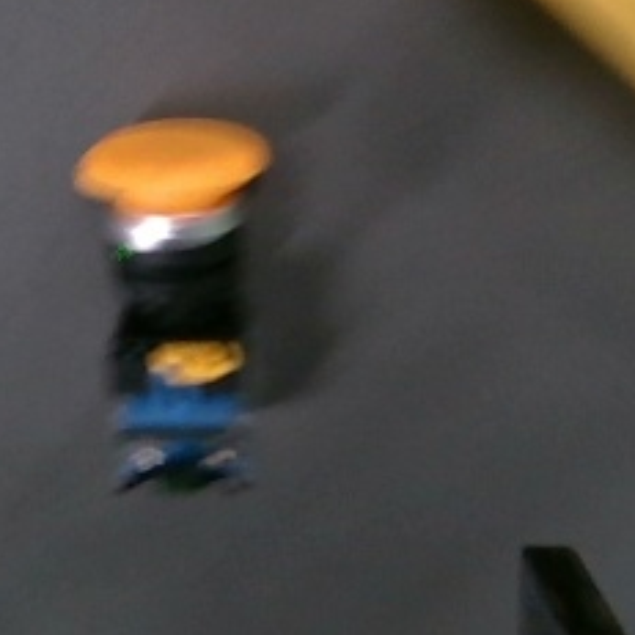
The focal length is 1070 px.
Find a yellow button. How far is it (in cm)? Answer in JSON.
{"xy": [169, 166], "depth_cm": 22.0}
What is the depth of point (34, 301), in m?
0.262
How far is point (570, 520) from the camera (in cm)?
27.8
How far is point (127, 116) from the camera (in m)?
0.246
